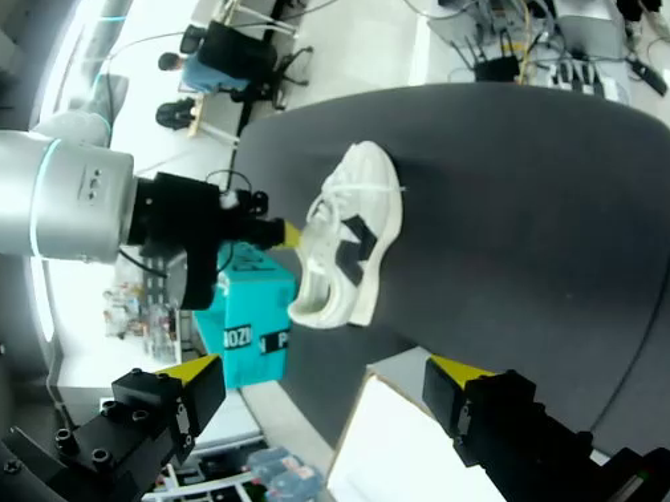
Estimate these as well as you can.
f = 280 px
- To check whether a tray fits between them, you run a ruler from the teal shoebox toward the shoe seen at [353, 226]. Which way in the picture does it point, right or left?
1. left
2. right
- 2. right
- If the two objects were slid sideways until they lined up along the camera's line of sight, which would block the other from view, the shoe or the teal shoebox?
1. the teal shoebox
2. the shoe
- 2. the shoe
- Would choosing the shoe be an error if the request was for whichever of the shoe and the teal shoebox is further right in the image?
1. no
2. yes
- 1. no
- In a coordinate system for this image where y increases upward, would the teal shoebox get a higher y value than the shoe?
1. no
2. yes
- 1. no
